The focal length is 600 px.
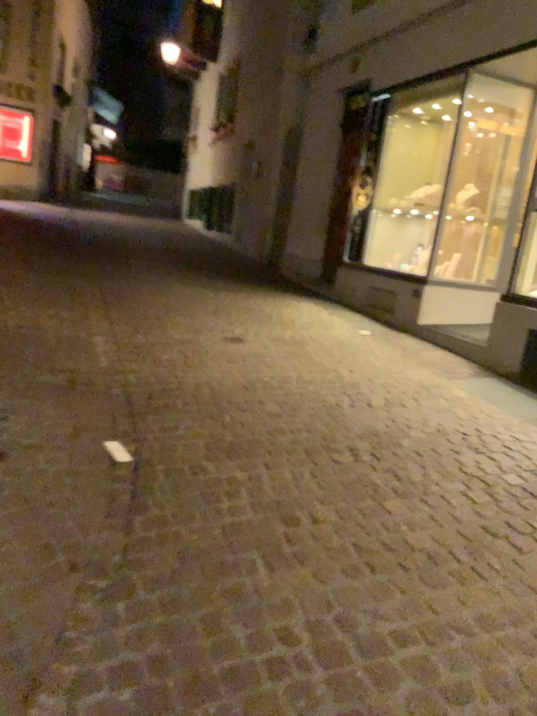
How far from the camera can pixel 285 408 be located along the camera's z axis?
130 inches

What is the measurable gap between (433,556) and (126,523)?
1092 mm

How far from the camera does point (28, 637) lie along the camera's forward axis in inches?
63.5

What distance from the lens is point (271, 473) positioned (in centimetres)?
260

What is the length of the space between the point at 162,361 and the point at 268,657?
248cm

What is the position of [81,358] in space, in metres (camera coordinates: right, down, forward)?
(-1.15, 0.05, 3.69)

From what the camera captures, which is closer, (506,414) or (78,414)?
(78,414)

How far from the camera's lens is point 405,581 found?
6.40 ft

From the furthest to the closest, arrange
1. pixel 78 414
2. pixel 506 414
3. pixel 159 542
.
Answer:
1. pixel 506 414
2. pixel 78 414
3. pixel 159 542

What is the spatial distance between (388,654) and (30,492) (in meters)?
1.37

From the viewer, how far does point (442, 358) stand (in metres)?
4.78

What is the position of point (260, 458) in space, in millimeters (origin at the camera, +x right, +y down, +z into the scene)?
(-33, 490, 2711)

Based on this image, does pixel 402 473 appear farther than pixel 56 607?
Yes

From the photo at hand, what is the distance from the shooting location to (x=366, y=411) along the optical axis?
339cm

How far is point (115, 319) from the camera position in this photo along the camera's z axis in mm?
4695

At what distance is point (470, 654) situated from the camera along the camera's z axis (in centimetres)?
166

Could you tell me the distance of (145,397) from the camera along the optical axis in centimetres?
325

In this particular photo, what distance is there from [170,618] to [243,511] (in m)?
0.61

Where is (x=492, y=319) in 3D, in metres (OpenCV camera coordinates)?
(1.70, -0.24, 4.55)

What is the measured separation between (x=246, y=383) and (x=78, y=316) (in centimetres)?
169

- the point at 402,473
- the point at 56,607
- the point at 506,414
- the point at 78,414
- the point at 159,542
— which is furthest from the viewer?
the point at 506,414

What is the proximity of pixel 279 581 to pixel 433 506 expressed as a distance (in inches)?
32.3

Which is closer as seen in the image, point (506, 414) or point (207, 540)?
point (207, 540)
